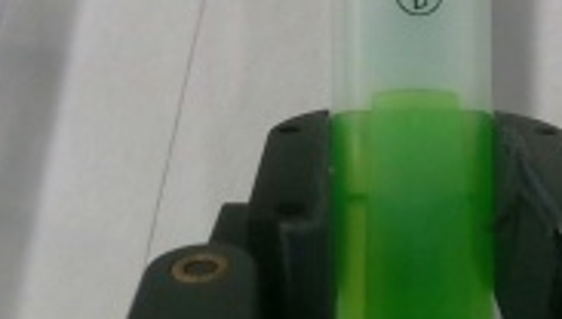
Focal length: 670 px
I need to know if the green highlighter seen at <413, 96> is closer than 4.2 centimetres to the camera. no
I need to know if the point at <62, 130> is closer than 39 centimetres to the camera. yes
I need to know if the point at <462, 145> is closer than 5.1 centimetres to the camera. no
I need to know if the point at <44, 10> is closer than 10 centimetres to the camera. no
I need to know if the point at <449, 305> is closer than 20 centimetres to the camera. yes
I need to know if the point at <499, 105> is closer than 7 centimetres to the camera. no
